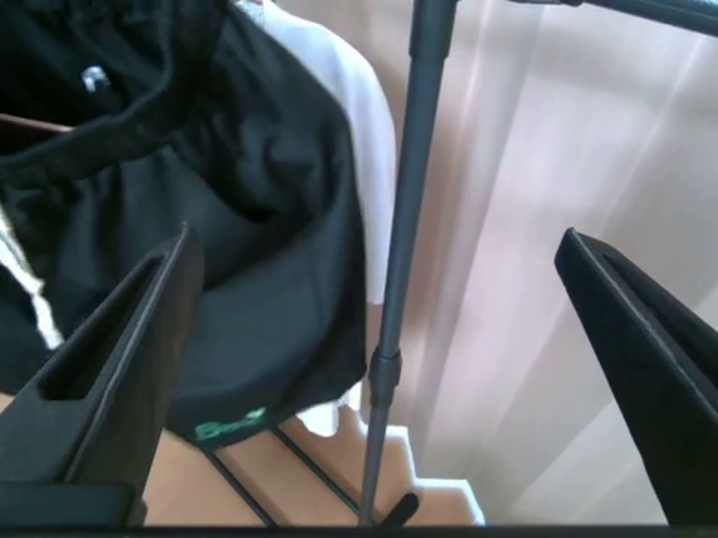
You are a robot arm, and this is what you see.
Please tell me the depth of the spot at pixel (186, 471) as seen from the camera. Measure in millimetres. Format: JSON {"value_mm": 1187}
What is the depth value of the spot at pixel (253, 470) in millimetres? Format: JSON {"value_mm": 1197}
Less than 2100 millimeters from the camera: is that where the spot at pixel (394, 486) is? Format: JSON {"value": true}
What's the straight distance from the spot at pixel (253, 470) over to the spot at pixel (433, 498) in millimetres? Format: JSON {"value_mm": 452}
